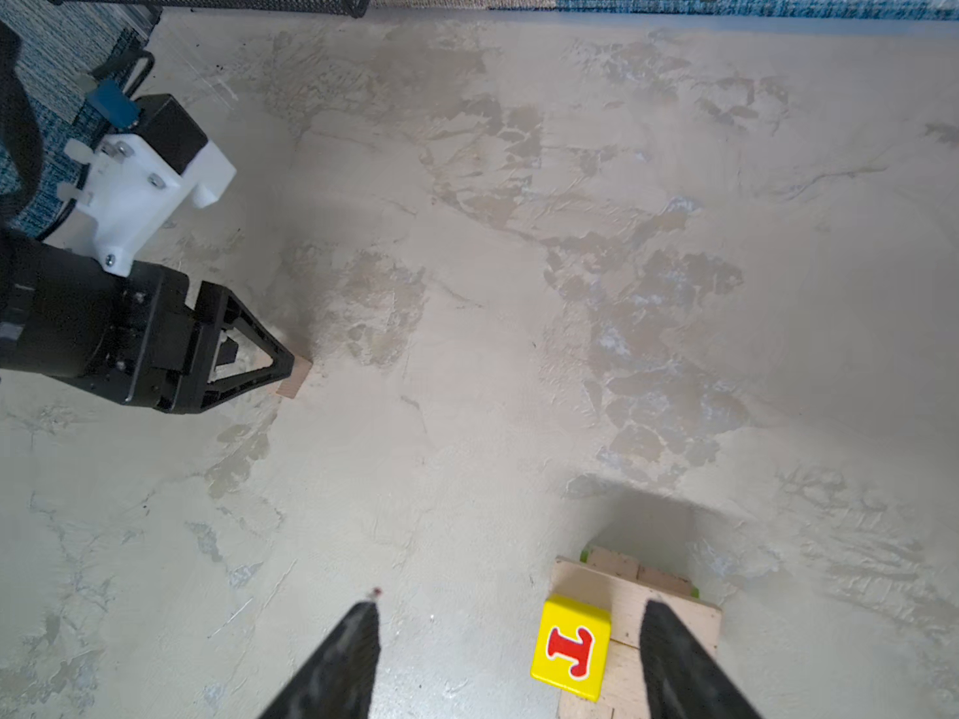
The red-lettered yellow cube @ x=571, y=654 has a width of 2.8 centimetres.
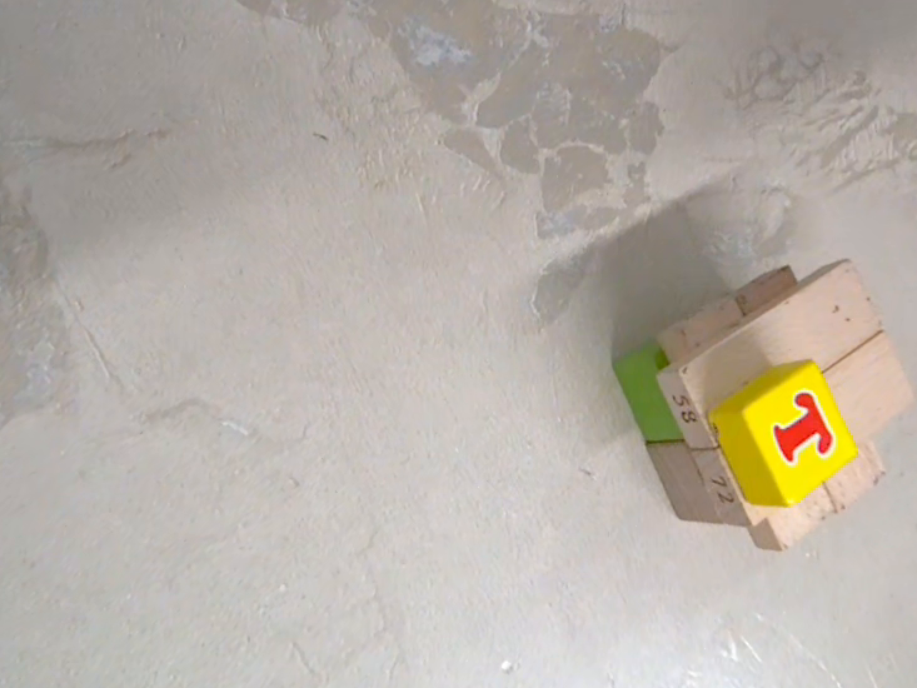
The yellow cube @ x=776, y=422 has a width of 3.4 centimetres.
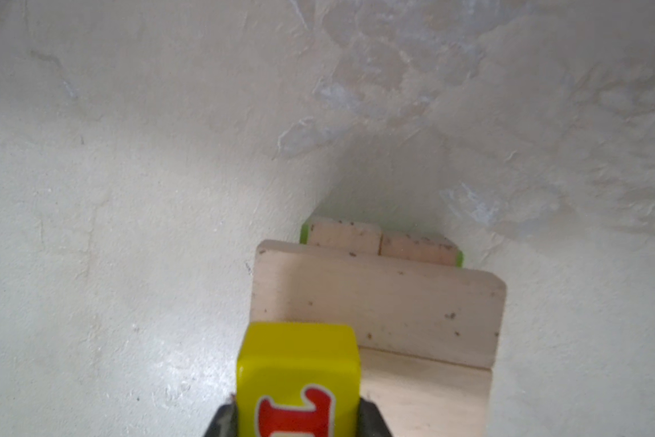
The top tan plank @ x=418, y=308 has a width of 2.6 centimetres.
